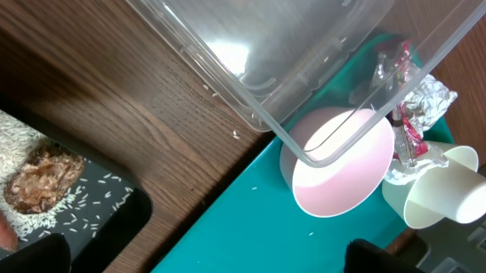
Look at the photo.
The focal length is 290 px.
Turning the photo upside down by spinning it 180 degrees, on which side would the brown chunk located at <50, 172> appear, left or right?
Right

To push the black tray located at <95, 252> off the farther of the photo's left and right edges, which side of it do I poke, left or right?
Left

